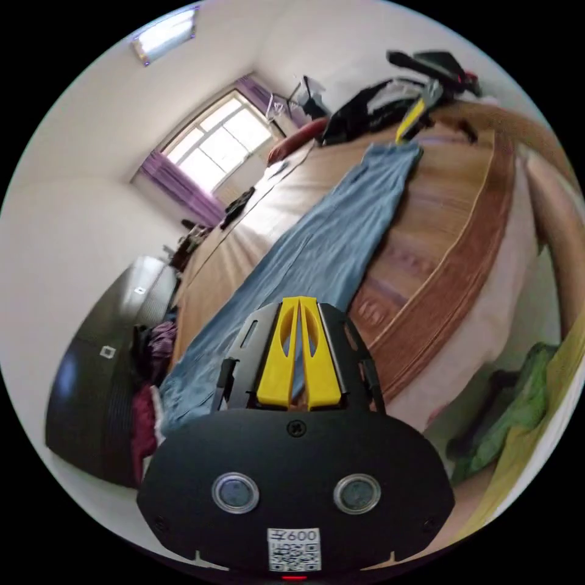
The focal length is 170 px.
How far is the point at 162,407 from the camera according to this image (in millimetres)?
754

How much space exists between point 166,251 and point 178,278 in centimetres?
117.5

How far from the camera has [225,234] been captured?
184.6cm

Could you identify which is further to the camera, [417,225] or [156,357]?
[156,357]

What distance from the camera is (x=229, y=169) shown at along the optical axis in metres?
4.65

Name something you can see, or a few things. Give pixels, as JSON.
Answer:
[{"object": "jeans", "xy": [323, 250]}]

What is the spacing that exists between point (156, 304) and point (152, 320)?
36.9cm

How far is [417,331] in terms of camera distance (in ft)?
1.00

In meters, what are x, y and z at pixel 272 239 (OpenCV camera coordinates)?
(-0.140, -0.350, 0.959)

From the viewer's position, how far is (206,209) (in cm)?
498.5

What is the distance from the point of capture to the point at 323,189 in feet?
2.92

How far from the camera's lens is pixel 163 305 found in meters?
2.29

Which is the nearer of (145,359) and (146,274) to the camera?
(145,359)

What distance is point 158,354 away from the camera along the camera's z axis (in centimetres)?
107.1

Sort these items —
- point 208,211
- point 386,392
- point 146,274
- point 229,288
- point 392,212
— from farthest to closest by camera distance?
point 208,211, point 146,274, point 229,288, point 392,212, point 386,392

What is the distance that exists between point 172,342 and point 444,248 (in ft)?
5.55

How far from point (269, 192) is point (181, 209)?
516.8cm

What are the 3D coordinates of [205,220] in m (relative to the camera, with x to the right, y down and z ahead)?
(-3.140, -2.729, 5.097)
